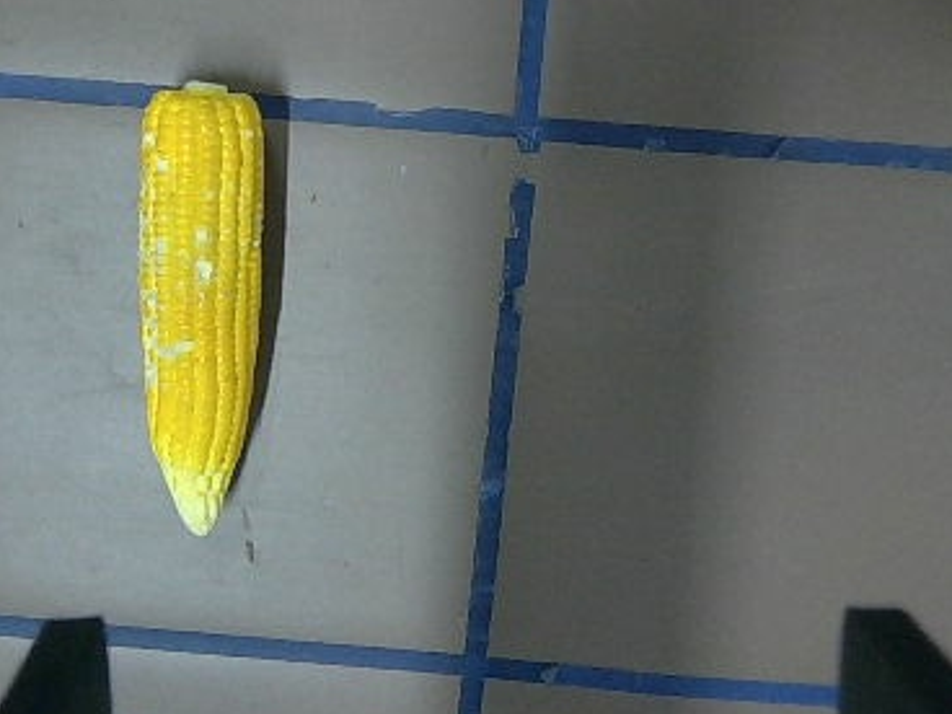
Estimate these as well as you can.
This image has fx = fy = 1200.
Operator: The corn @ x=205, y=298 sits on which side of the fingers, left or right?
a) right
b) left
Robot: b) left
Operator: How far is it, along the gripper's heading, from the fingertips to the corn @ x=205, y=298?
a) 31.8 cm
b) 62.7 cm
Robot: a) 31.8 cm
